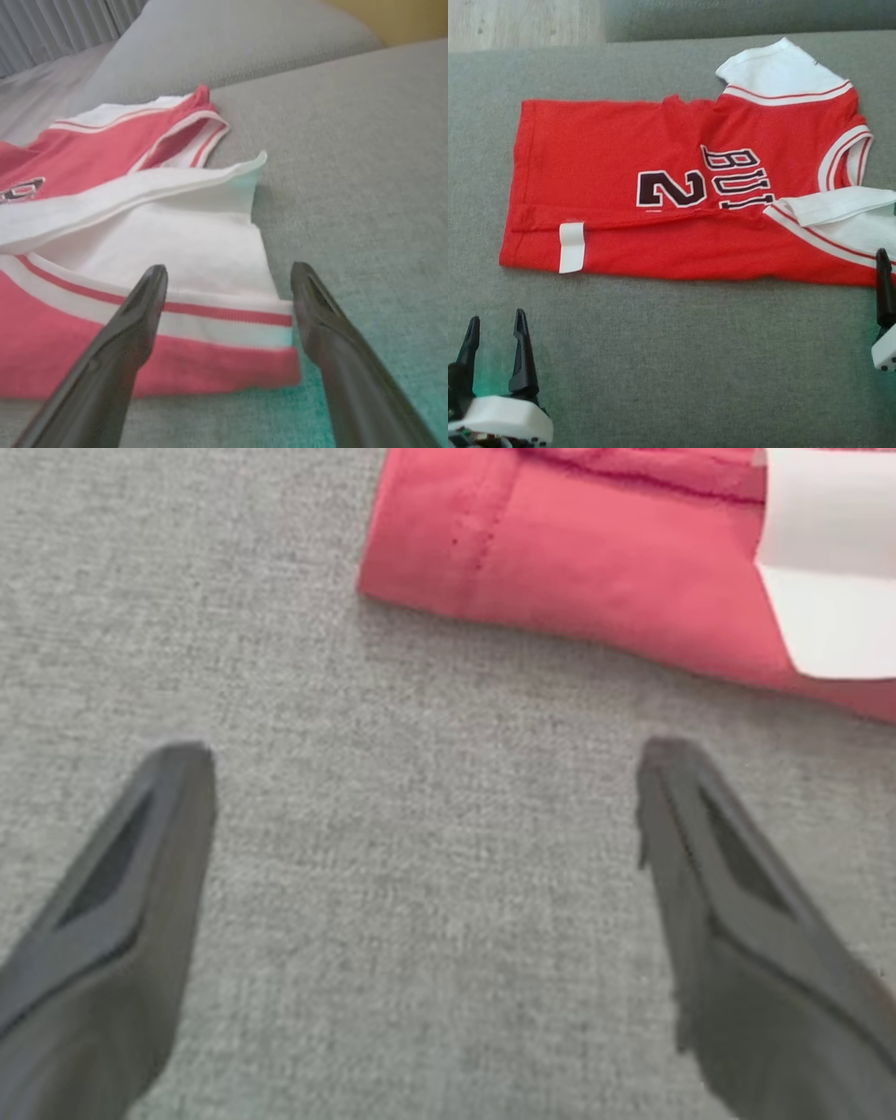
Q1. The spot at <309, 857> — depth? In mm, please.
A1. I'd estimate 140 millimeters.

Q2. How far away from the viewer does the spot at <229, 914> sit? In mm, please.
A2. The spot at <229, 914> sits about 134 millimeters away.

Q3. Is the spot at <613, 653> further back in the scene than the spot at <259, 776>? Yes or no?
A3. Yes.

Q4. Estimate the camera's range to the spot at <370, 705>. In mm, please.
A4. Its depth is about 157 millimeters.

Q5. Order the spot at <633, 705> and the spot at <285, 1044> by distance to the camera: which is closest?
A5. It's the spot at <285, 1044>.

